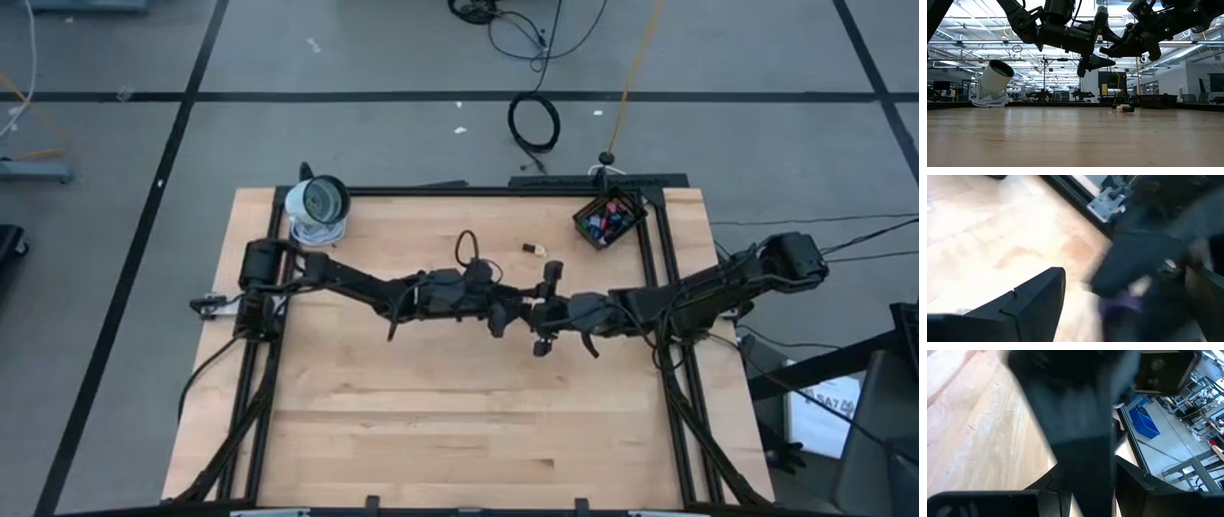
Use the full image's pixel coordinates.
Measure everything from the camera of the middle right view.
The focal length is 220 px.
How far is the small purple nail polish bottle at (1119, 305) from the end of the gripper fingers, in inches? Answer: Approximately 1.2 inches.
